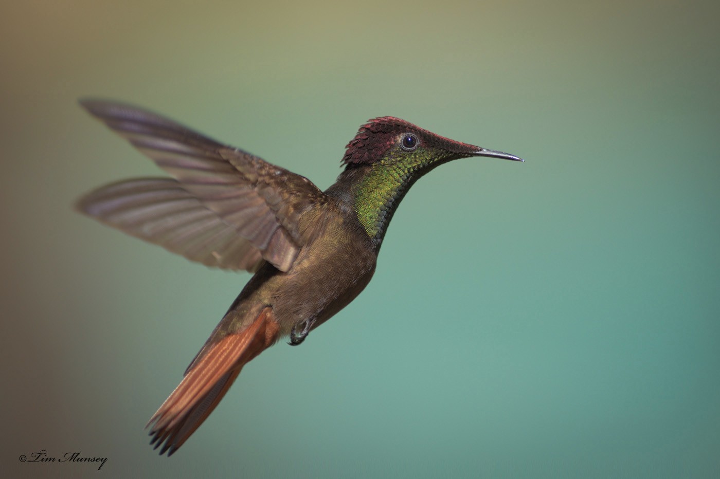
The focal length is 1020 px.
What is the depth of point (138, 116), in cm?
15.2
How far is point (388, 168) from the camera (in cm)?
17.4
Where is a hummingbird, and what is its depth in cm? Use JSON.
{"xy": [263, 232], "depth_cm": 16.7}
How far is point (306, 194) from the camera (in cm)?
16.9
